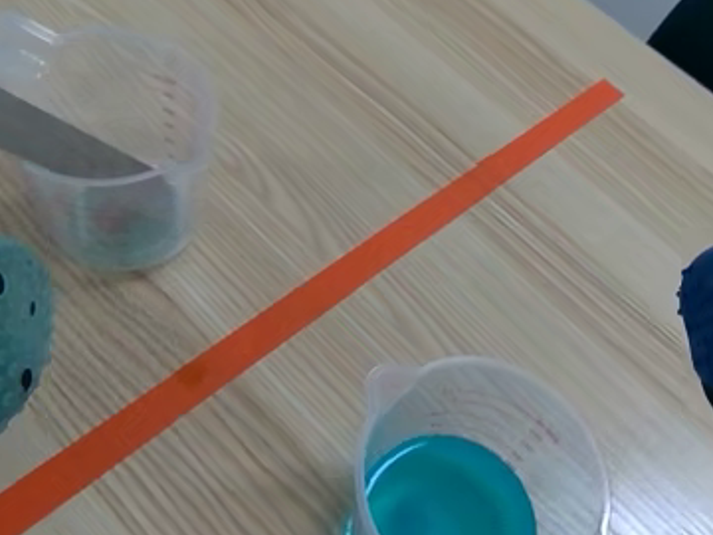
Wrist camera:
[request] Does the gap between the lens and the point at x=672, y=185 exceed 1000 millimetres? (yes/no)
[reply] no
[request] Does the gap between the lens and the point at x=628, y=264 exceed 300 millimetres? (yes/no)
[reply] yes
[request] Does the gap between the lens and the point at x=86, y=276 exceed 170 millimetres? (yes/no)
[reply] yes
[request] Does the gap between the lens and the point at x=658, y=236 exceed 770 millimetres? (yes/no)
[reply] no
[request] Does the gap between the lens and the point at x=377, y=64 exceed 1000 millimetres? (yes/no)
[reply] no
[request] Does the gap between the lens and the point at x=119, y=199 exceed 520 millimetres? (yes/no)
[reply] no
